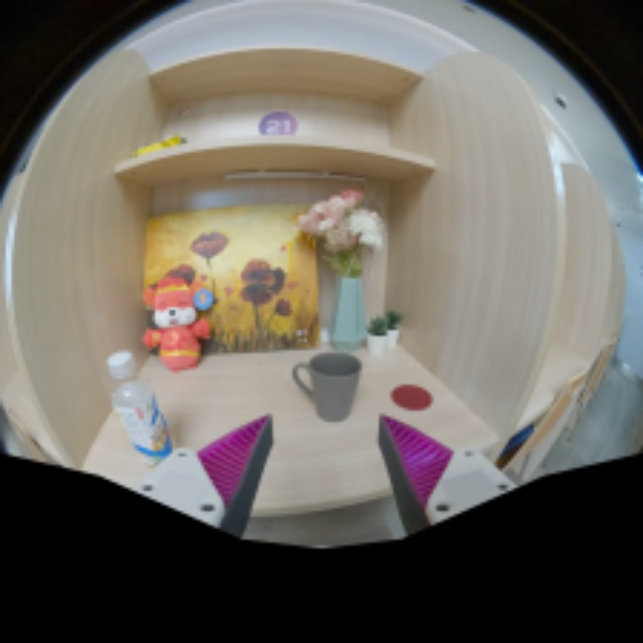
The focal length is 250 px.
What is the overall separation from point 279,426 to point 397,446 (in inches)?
13.07

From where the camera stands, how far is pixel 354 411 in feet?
1.46

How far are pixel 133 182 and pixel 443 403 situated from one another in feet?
2.97

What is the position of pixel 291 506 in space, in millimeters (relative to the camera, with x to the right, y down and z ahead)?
(-39, 236, 251)

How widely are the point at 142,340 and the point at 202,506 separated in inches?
26.82

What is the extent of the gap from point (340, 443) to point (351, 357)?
150mm

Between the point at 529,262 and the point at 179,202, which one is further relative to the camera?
the point at 179,202

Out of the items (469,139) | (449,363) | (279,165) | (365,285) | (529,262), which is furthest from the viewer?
(365,285)

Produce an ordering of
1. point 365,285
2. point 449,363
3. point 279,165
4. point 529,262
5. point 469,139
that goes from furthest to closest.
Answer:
point 365,285
point 279,165
point 449,363
point 469,139
point 529,262

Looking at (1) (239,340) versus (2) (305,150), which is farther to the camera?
(1) (239,340)

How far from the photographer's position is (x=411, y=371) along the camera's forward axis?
58.4cm

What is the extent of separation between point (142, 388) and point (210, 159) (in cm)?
48.9

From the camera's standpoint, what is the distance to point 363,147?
42.5cm

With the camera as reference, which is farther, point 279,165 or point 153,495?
point 279,165

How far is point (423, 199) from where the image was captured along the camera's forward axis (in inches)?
21.15

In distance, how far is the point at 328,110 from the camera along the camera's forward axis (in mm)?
576

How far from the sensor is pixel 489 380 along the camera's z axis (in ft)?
1.24

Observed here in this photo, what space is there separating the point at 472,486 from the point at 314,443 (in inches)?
13.30

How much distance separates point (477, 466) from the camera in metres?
0.08

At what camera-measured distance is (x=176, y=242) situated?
0.58 m

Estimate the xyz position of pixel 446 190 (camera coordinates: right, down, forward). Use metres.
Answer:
(0.271, -0.284, 0.445)

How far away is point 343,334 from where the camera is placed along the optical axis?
0.65 meters

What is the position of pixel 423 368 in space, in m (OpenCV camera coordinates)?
(0.257, 0.122, 0.594)
